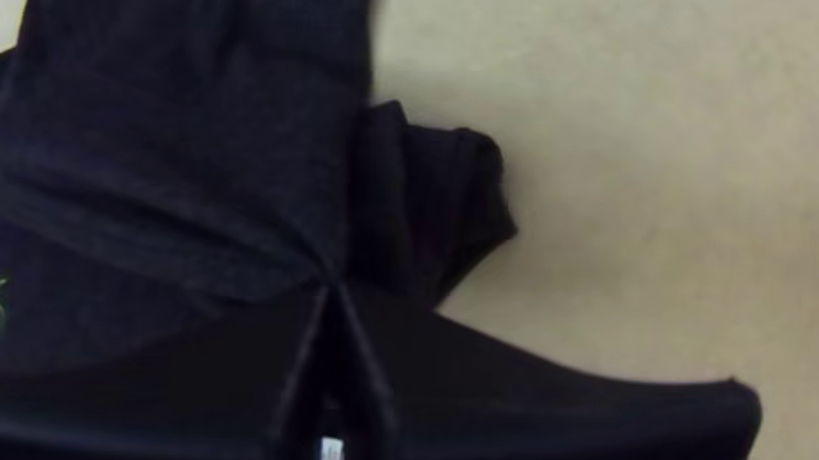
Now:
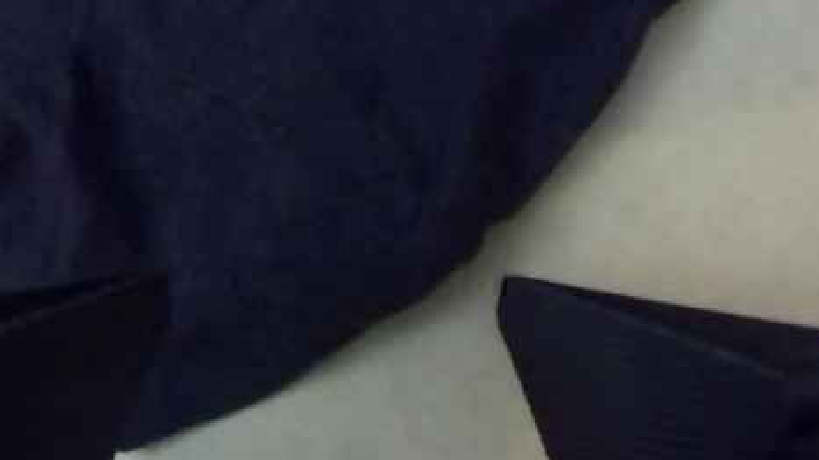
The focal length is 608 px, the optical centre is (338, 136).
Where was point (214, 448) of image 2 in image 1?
out of view
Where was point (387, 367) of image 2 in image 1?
out of view
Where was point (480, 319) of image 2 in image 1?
out of view
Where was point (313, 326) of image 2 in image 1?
out of view
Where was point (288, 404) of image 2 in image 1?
out of view
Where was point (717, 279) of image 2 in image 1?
out of view
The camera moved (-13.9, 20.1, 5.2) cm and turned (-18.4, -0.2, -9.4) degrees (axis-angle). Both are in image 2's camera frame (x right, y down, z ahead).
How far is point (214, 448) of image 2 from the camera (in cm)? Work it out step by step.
Match in image 1: out of view, so can't triangulate
Estimated depth ≈ 16.8 cm
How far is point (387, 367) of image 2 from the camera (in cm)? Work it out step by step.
Match in image 1: out of view, so can't triangulate
Estimated depth ≈ 15.4 cm
